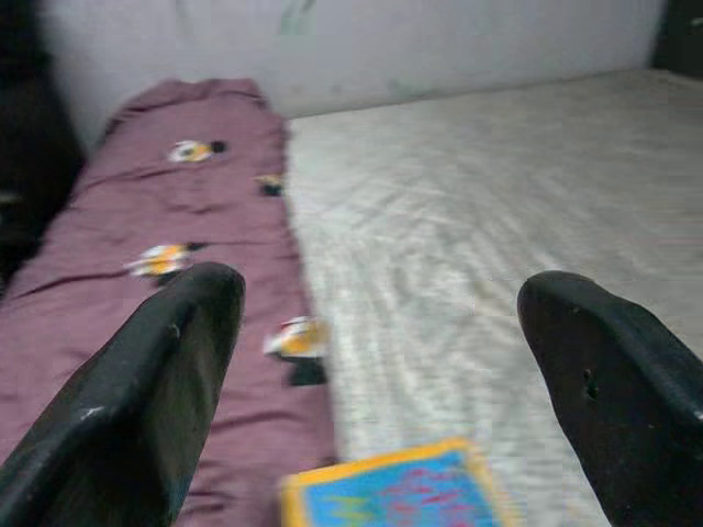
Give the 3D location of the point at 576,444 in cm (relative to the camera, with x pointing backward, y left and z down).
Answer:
(-8.1, -4.0, 3.3)

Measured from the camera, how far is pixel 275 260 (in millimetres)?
701

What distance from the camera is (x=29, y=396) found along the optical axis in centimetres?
52.0

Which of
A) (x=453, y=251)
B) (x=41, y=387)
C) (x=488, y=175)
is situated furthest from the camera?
(x=488, y=175)

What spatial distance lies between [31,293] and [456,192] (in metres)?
0.747

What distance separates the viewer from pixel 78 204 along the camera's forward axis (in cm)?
93.1

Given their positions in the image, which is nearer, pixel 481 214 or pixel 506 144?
pixel 481 214

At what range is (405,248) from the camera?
28.77 inches

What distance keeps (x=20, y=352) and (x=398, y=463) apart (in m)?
0.504

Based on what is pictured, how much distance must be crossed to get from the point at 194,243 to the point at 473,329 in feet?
1.599

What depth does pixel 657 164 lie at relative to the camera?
2.948 feet

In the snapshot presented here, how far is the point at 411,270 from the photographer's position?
68.2 cm

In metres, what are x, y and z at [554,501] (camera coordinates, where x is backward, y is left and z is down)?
(-0.393, -0.174, 0.207)

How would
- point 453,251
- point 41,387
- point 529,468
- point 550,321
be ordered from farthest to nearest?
point 453,251 → point 41,387 → point 529,468 → point 550,321

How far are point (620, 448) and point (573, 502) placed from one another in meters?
0.396

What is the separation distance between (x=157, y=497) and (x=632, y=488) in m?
0.071

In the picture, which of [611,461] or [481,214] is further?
[481,214]

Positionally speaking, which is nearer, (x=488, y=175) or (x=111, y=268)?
(x=111, y=268)

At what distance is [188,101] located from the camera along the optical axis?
47.87 inches

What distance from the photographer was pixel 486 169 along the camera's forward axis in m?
0.939

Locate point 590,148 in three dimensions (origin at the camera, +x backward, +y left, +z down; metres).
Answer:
(-0.985, -0.518, -0.257)

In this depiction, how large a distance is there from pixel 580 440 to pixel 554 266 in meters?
0.631

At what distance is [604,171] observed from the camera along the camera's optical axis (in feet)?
2.922
